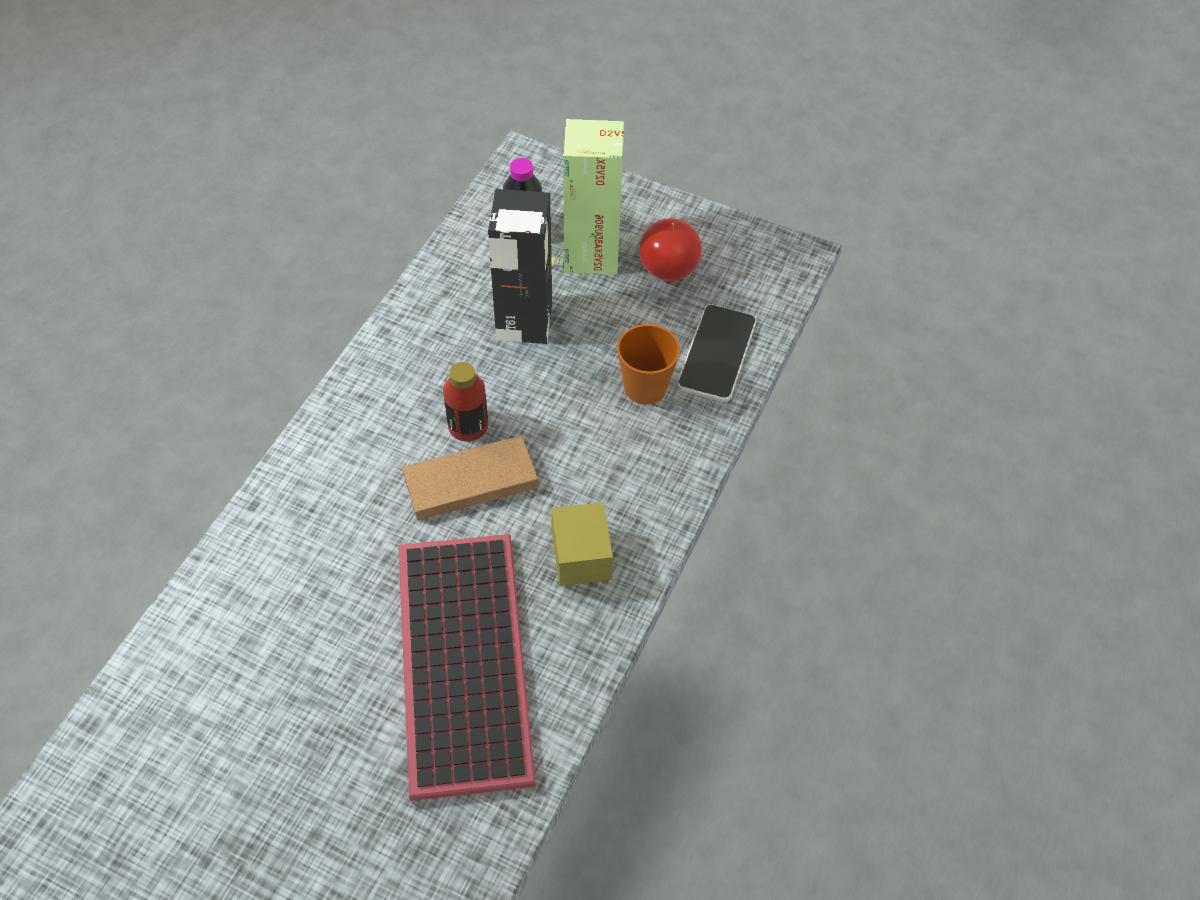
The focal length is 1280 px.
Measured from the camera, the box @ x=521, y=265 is 5.1 feet away.
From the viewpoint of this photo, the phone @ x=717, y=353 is 5.4 feet away.
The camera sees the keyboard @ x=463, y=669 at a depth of 4.6 feet.
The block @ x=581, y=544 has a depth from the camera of 4.7 feet.
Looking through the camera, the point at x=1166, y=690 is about 7.5 feet away.
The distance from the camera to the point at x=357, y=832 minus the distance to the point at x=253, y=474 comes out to -0.8 feet.
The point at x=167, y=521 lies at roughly 8.0 feet from the camera.
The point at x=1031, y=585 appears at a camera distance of 7.9 feet.
